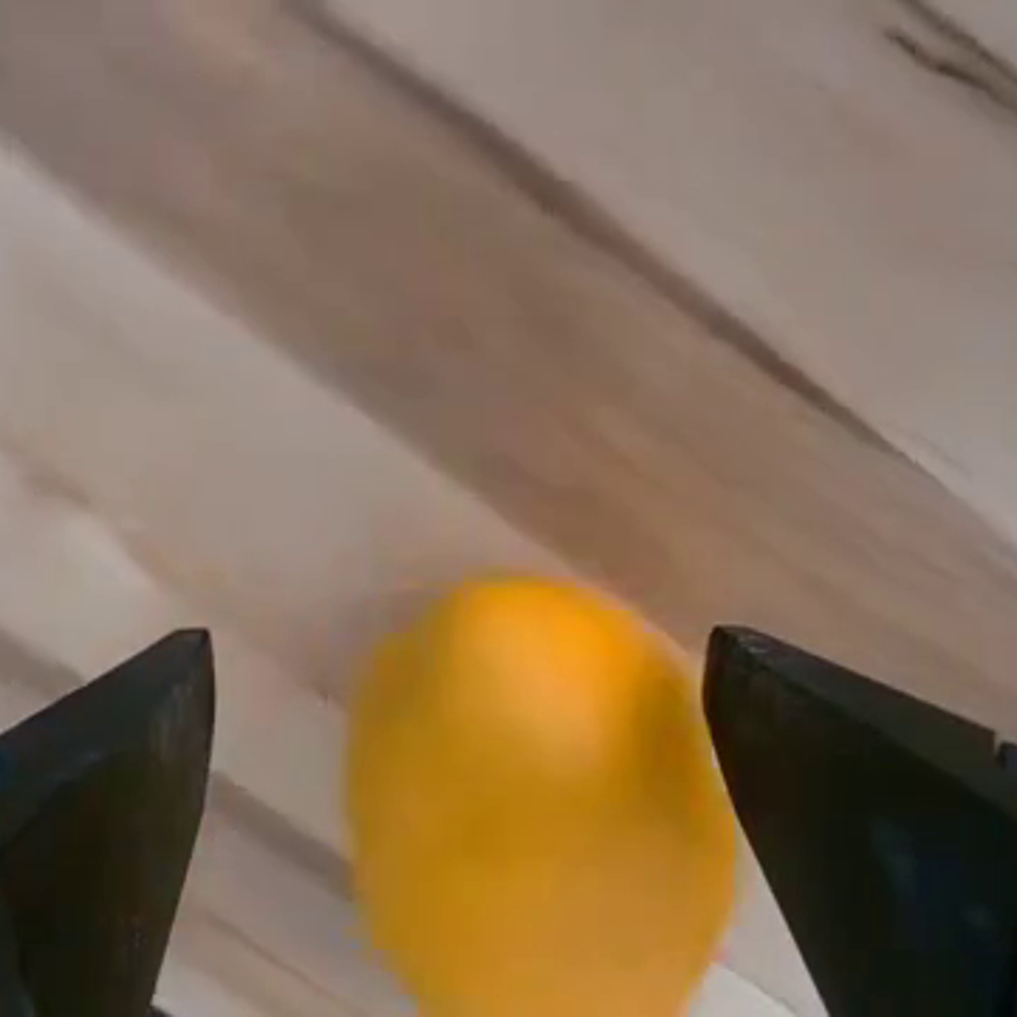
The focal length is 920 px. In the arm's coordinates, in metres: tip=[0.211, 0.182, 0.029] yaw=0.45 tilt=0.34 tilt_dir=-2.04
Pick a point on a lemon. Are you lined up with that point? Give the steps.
Lemon: pixel (538, 798)
Where the gripper would land: (526, 503)
Error right in the image ≈ 0.009 m
Error up in the image ≈ -0.023 m
Image right, in the arm's axes = (cos(yaw), sin(yaw)) = (cos(0.45), sin(0.45)) = (0.900, 0.435)
Image up, in the arm's axes = (-sin(yaw), cos(yaw)) = (-0.435, 0.900)
Move = error right × image right + error up × image up = 0.009 × (0.900, 0.435) + (-0.023) × (-0.435, 0.900) = (0.018, -0.017) m
Goal = tip + move = (0.211, 0.182) + (0.018, -0.017) = (0.229, 0.165) m
Distance to move = √(0.018² + (-0.017)²) = 0.025 m
Lined up (within 0.02 m)? 0.025 ≥ 0.02, so no
